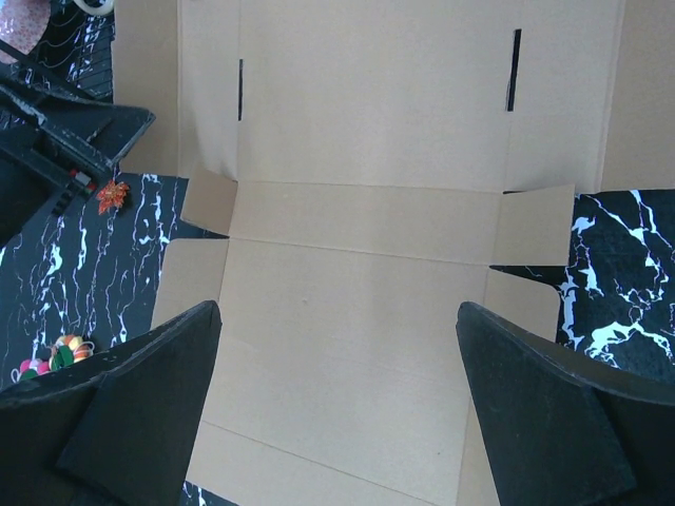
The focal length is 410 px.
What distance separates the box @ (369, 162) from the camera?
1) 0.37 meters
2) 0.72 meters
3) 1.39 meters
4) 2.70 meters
1
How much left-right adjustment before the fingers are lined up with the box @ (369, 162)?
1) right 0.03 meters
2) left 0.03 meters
1
